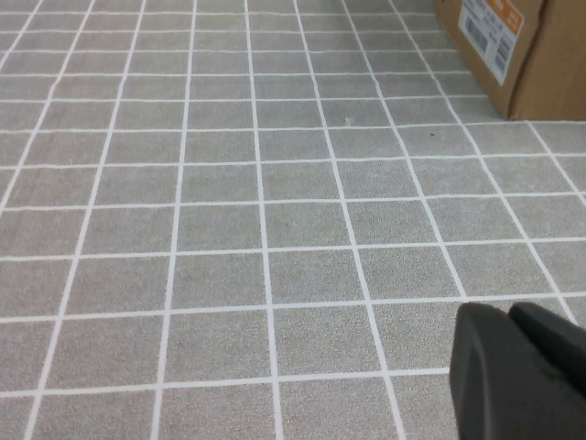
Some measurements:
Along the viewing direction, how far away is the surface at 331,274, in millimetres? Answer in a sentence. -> The distance between the lens and the surface at 331,274 is 287 millimetres.
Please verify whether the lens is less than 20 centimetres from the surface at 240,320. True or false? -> false
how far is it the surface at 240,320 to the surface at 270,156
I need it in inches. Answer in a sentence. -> The straight-line distance between the surface at 240,320 and the surface at 270,156 is 5.3 inches.
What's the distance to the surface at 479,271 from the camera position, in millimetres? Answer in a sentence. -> The surface at 479,271 sits 292 millimetres from the camera.
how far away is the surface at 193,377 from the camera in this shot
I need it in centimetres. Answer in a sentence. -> Looking through the camera, the surface at 193,377 is about 24.1 centimetres away.
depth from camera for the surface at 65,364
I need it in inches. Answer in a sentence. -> Along the camera's viewing axis, the surface at 65,364 is 9.6 inches out.
